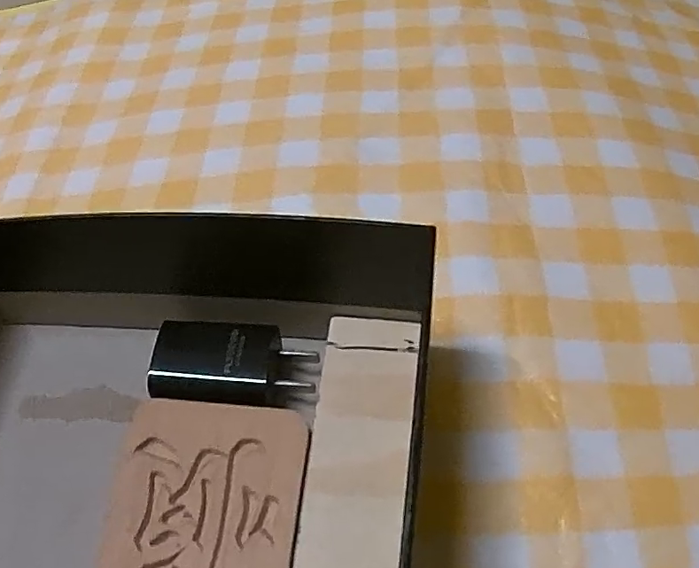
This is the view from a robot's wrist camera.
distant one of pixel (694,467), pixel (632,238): Pixel (632,238).
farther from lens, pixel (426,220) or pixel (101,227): Pixel (426,220).
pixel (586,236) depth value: 28.5 centimetres.
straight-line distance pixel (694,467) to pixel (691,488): 0.9 centimetres.
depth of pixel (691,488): 21.2 centimetres.
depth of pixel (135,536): 19.5 centimetres.
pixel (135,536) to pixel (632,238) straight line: 24.1 centimetres.
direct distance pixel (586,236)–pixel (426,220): 7.3 centimetres.
